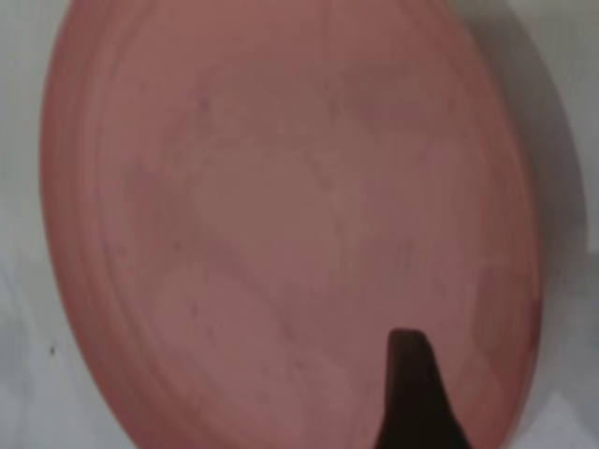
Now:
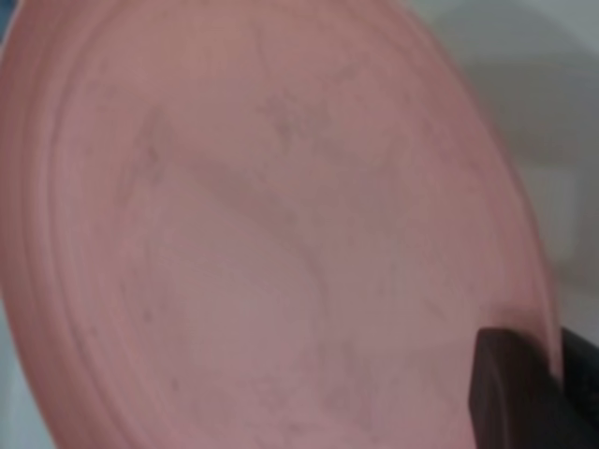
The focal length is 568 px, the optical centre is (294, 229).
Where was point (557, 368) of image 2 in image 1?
on the gripper
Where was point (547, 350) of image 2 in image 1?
on the gripper
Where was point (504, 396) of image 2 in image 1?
on the gripper
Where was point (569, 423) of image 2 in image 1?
on the gripper
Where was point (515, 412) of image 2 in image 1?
on the gripper
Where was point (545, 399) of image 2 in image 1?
on the gripper
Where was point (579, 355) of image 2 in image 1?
on the gripper
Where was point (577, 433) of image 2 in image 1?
on the gripper
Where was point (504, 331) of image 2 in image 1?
on the gripper
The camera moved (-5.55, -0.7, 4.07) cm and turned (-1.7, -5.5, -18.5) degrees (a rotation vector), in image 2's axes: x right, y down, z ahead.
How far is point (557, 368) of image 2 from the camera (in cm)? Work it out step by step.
Match in image 1: it moves with the camera, so can't triangulate
Depth by eye ~ 11.5 cm
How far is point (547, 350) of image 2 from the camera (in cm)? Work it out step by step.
Match in image 1: it moves with the camera, so can't triangulate
Depth by eye ~ 12.1 cm
